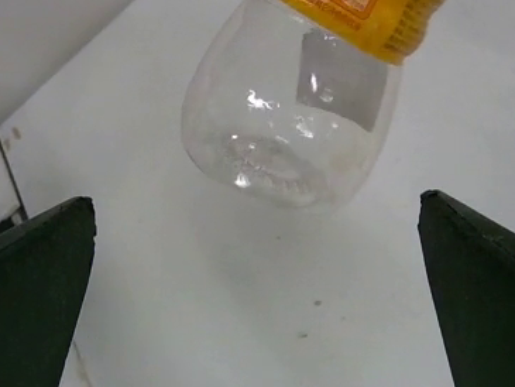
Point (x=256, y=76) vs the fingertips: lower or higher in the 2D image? Point (x=256, y=76) is higher in the 2D image.
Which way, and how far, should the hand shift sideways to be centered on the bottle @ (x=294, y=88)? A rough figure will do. 0.01 metres right, approximately.
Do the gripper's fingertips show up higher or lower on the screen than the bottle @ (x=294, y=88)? In the picture, the gripper's fingertips appear lower than the bottle @ (x=294, y=88).
